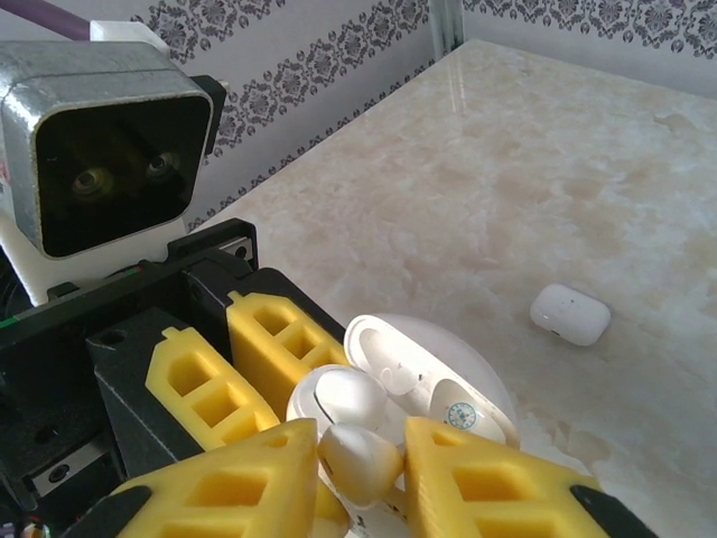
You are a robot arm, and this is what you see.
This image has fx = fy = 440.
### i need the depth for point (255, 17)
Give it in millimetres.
586 millimetres

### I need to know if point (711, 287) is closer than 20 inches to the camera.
Yes

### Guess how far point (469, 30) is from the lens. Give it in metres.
0.746 metres

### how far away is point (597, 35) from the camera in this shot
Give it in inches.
22.8 inches

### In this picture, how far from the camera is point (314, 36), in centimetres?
64.8 centimetres

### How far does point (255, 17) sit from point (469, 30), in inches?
14.6 inches

